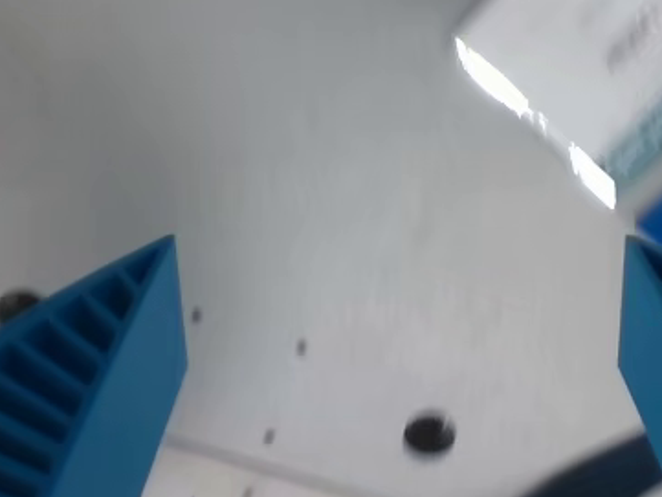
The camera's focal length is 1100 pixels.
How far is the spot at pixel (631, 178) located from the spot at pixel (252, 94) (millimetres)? 120
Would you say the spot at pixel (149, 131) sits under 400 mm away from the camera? yes
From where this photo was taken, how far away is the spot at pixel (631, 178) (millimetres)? 340
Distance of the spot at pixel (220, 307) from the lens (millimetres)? 364
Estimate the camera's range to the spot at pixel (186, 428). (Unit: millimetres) 382
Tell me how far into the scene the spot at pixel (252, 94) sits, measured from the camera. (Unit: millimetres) 336
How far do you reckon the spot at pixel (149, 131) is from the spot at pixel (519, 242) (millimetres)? 120
